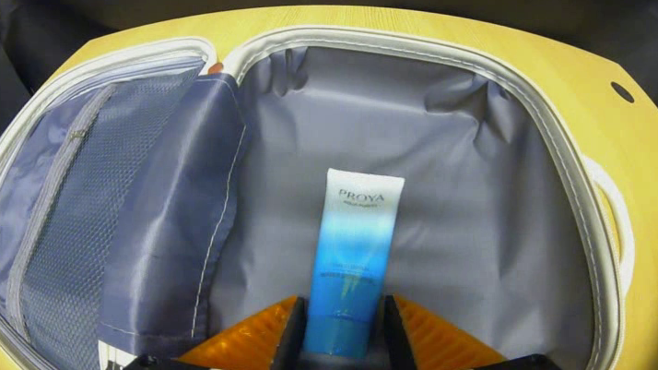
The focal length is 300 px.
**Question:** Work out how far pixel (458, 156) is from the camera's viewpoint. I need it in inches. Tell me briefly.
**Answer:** From the lens, pixel (458, 156) is about 7.8in away.

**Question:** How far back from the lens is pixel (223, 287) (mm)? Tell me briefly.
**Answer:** Measured from the camera, pixel (223, 287) is 141mm away.

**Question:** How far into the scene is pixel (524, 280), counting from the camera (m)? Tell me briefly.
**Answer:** The z-distance from the camera to pixel (524, 280) is 0.134m.

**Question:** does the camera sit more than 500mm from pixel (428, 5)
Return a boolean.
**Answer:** False

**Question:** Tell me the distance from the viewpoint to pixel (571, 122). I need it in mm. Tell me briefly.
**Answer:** In camera coordinates, pixel (571, 122) has a depth of 243mm.

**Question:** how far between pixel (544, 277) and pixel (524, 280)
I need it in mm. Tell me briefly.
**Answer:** The distance of pixel (544, 277) from pixel (524, 280) is about 13mm.

